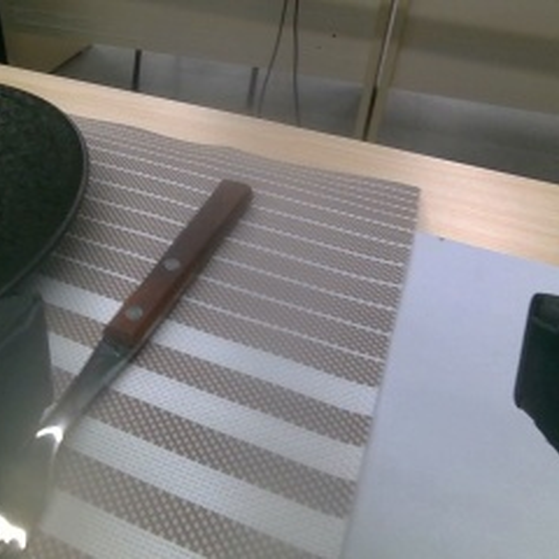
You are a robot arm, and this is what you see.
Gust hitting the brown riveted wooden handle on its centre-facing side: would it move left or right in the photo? Left
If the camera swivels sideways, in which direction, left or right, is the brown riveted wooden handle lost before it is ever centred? Right
